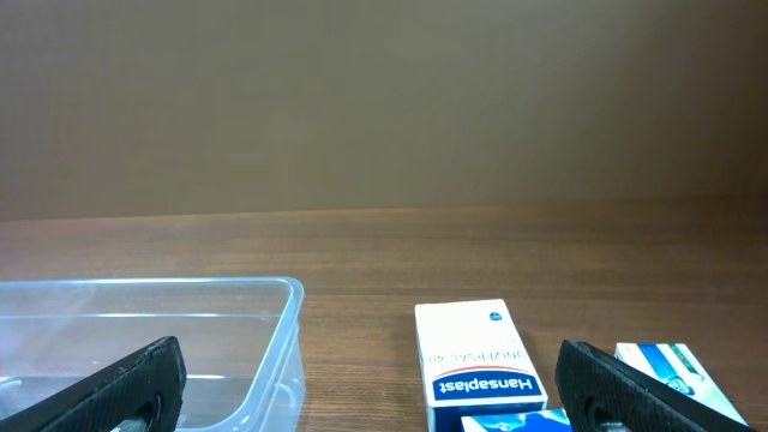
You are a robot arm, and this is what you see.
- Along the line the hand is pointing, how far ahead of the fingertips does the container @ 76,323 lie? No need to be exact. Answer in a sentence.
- In the pointing direction, the distance still to close between the jaws and the container @ 76,323 is 18 centimetres.
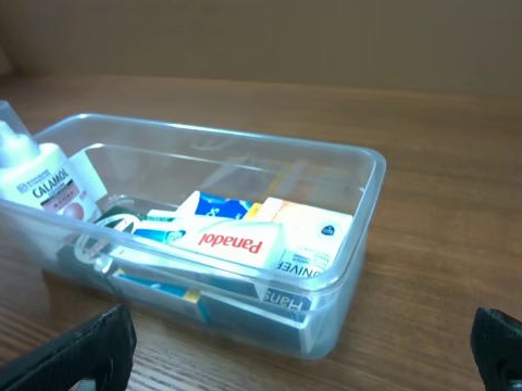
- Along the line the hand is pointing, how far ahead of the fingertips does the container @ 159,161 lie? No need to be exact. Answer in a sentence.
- In the pointing direction, the distance still to close between the jaws and the container @ 159,161 is 27 centimetres.
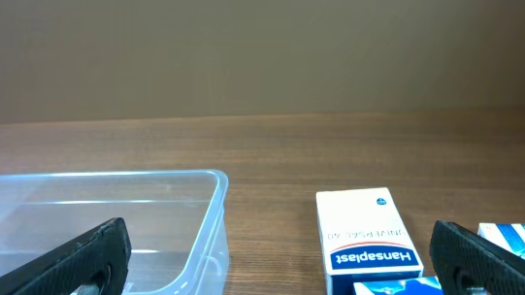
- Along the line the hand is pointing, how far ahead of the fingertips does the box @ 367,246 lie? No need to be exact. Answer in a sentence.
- In the pointing direction, the distance still to close between the jaws and the box @ 367,246 is 14 centimetres.
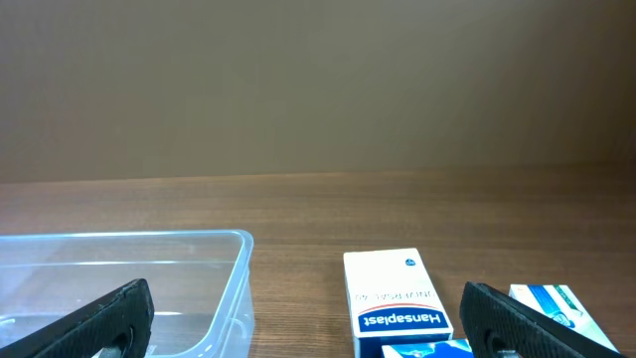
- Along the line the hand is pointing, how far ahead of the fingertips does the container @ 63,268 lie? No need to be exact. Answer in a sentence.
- In the pointing direction, the distance still to close between the jaws and the container @ 63,268 is 18 centimetres.
